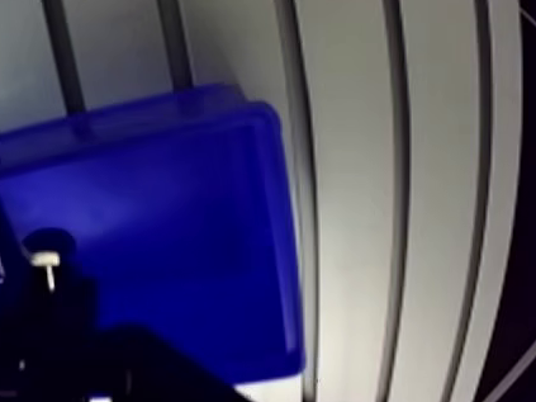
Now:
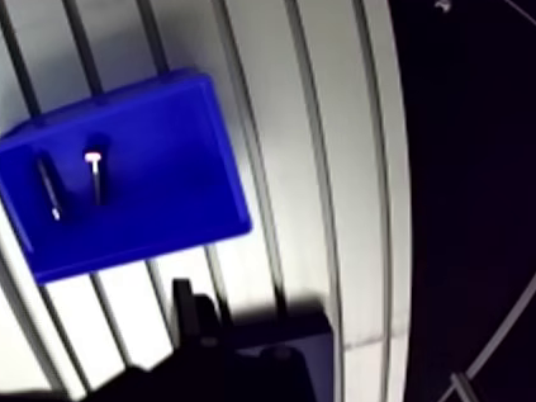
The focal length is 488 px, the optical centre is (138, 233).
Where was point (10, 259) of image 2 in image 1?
out of view
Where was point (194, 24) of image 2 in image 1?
[241, 16]
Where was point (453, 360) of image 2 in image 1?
out of view
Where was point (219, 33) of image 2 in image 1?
[279, 35]
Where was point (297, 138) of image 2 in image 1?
[373, 211]
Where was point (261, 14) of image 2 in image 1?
[347, 14]
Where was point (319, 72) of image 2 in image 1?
[420, 116]
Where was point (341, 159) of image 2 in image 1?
[427, 245]
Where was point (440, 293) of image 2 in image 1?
hidden
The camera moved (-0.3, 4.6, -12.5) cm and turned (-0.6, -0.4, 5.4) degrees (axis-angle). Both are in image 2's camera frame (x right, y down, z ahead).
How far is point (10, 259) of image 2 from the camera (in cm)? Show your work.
In image 1: out of view, so can't triangulate
Depth ~ 41.0 cm
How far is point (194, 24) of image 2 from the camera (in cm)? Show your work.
In image 1: (241, 16)
Lens distortion: too large to triangulate
Depth ~ 31.2 cm
